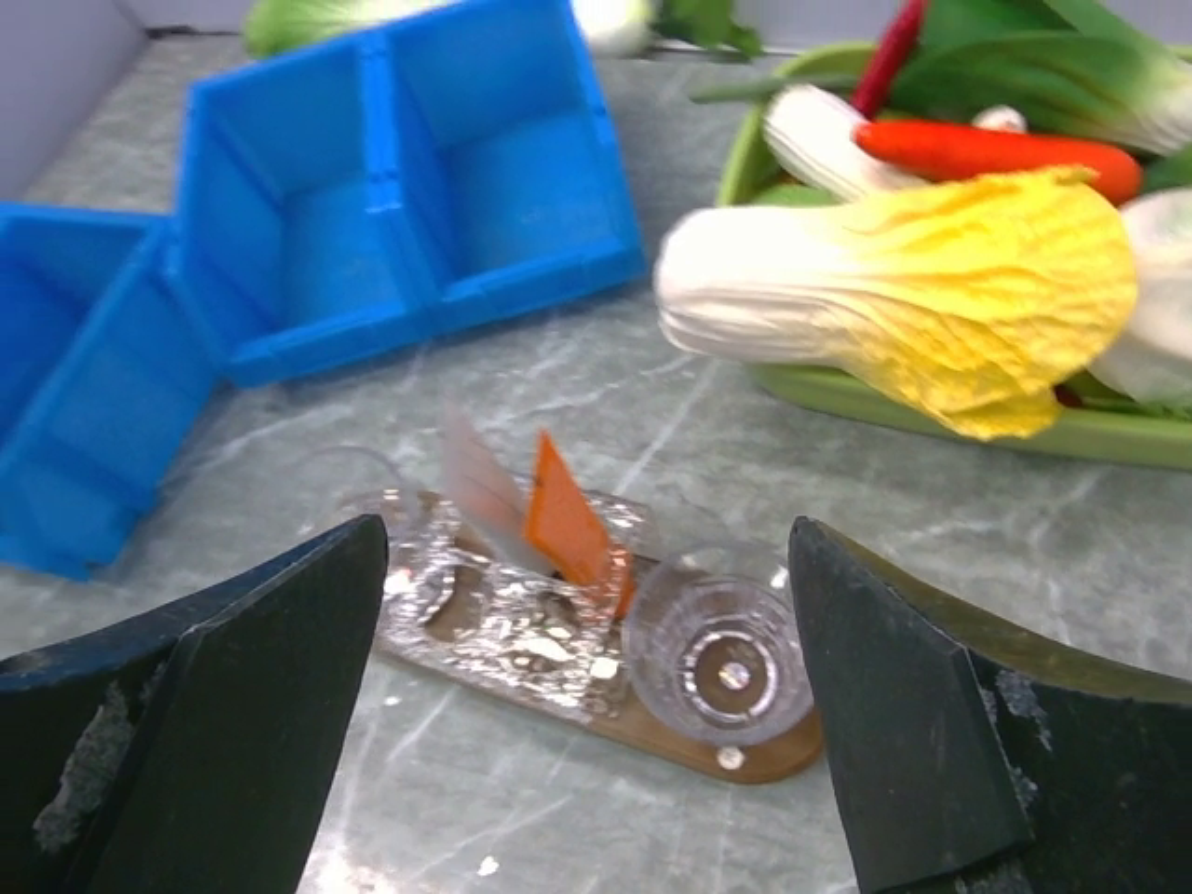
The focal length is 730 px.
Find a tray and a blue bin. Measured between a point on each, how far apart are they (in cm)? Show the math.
Tray: pixel (1103, 436), depth ≈ 36.6 cm
Blue bin: pixel (108, 377), depth ≈ 47.1 cm
Difference in the image plane ≈ 57.6 cm
Depth difference = 47.1 - 36.6 = 10.5 cm
Total distance = √(difference in the image plane² + depth difference²) = √(57.6² + 10.5²) = 58.5 cm
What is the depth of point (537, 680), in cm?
39.0
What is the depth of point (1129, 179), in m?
0.418
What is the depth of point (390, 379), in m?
0.540
